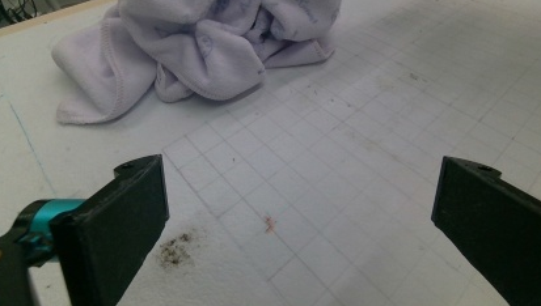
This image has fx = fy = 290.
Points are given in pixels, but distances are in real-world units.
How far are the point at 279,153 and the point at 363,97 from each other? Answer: 9.2 cm
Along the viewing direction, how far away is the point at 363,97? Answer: 23.7 cm
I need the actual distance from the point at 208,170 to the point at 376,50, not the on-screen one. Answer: 20.4 cm
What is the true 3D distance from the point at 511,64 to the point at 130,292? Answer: 35.5 cm
